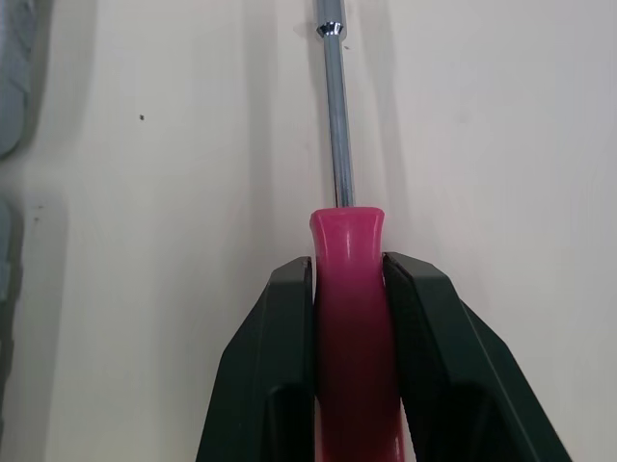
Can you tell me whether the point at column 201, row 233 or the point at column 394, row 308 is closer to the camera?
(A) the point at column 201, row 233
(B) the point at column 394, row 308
(B) the point at column 394, row 308
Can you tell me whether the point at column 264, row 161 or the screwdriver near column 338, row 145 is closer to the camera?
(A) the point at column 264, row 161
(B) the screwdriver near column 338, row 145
(B) the screwdriver near column 338, row 145
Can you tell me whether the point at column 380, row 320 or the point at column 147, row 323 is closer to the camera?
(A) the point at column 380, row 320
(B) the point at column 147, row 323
(A) the point at column 380, row 320
